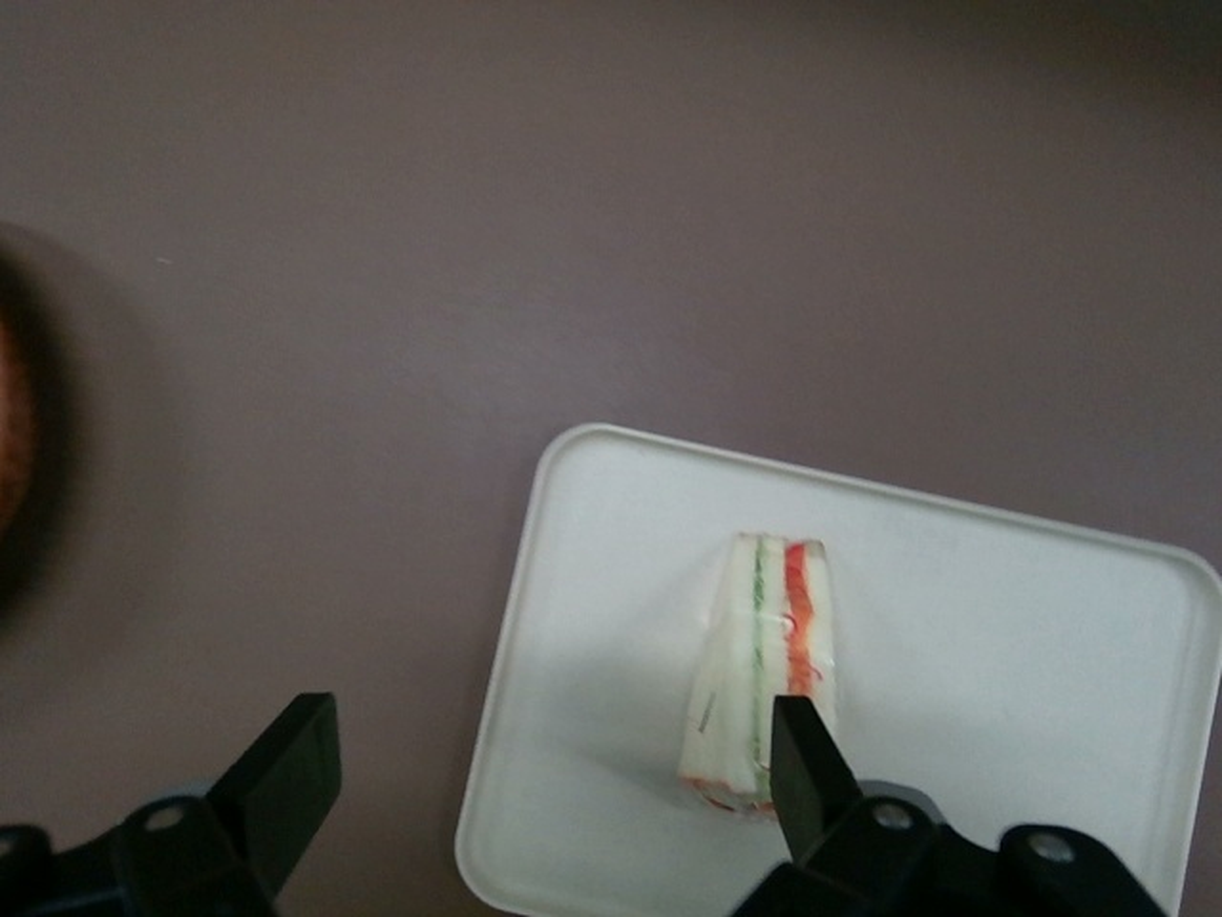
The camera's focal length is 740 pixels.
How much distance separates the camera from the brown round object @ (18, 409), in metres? around 0.382 m
